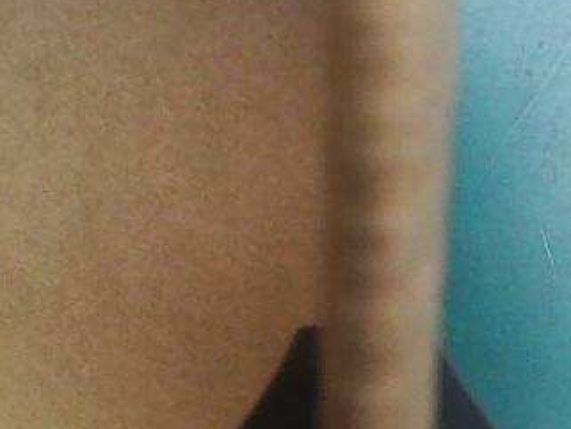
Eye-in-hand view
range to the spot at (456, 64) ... 11in.
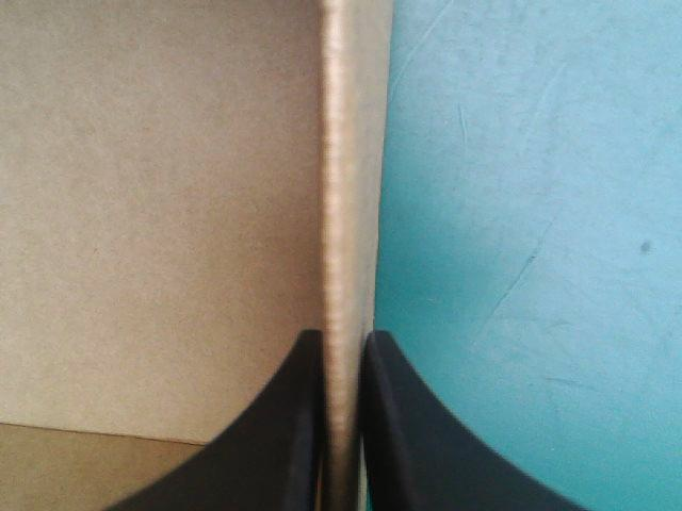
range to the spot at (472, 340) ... 8in.
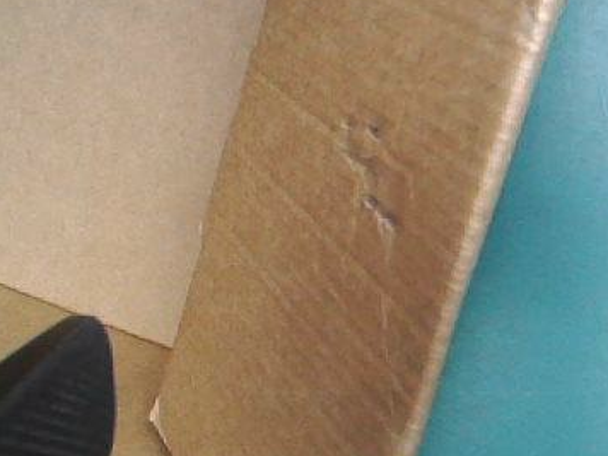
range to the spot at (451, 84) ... 6in.
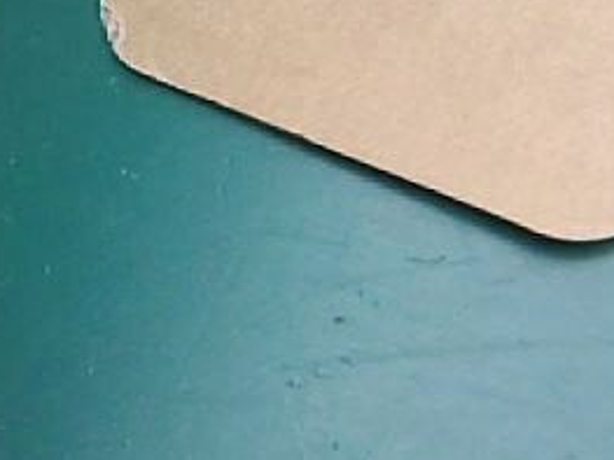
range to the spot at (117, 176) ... 9in.
